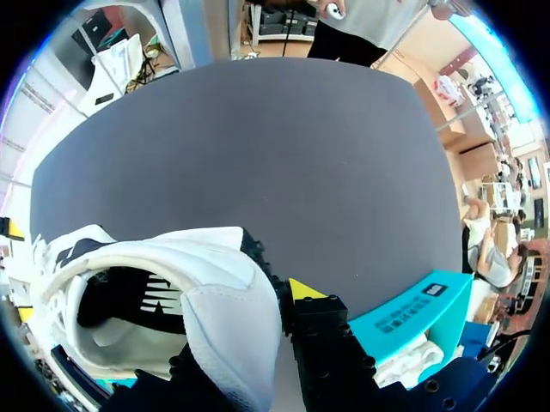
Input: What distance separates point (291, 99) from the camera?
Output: roughly 0.335m
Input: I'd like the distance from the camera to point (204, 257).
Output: roughly 0.071m
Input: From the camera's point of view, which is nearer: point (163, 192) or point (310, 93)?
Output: point (163, 192)
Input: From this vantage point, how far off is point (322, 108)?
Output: roughly 0.342m
